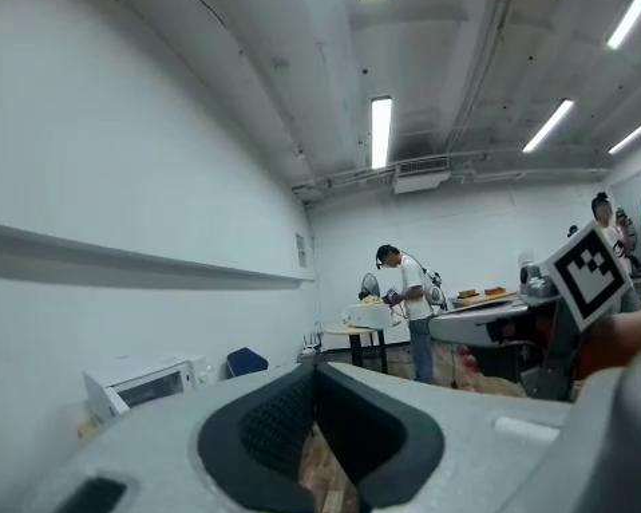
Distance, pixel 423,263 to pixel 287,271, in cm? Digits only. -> 268
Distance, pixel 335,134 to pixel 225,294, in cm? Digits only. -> 251
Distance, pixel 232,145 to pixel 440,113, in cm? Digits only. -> 287
